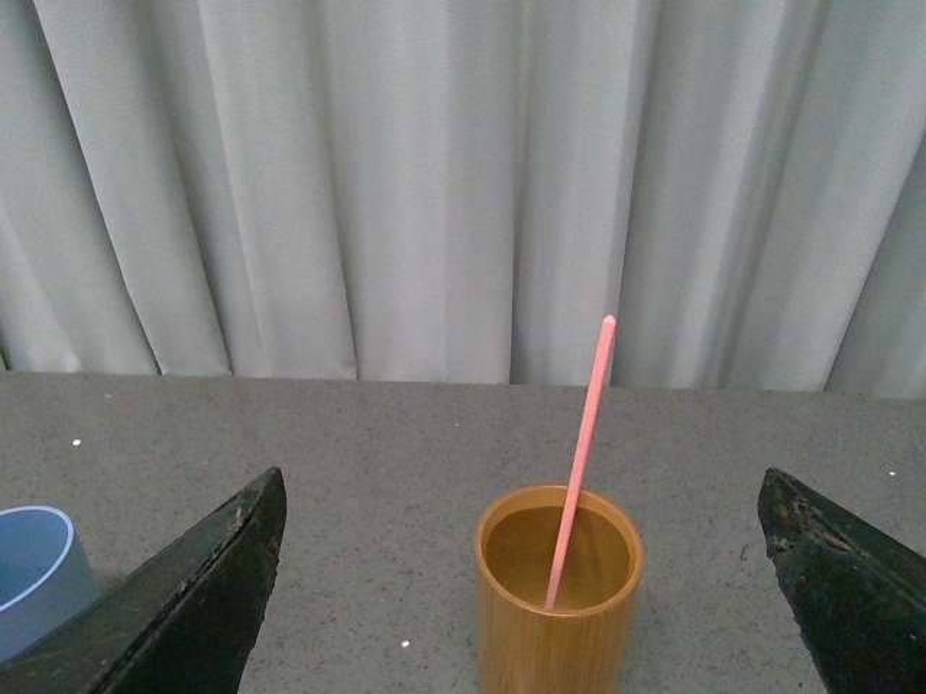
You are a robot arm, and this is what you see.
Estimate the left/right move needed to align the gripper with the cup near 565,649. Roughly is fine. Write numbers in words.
right four centimetres
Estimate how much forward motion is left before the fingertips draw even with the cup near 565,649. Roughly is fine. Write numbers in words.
eight centimetres
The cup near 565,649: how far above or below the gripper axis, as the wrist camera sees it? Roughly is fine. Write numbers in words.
down eighteen centimetres
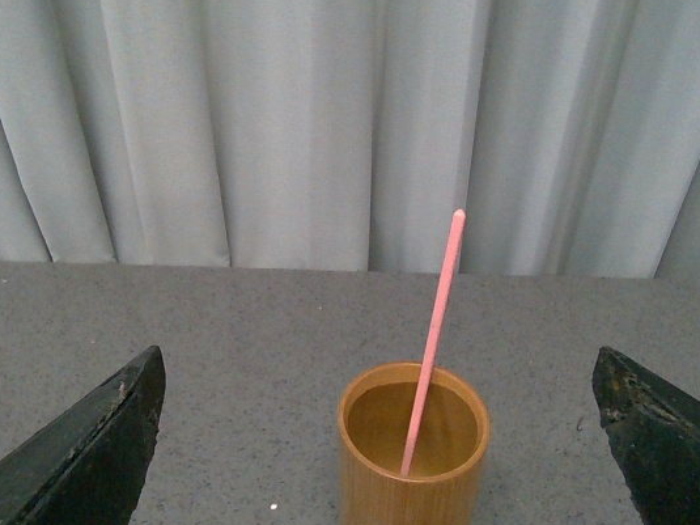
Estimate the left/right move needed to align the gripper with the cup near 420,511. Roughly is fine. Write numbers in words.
right four centimetres
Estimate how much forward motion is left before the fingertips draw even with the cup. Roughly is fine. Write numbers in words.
eight centimetres
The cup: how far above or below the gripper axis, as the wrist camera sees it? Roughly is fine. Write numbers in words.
down eighteen centimetres
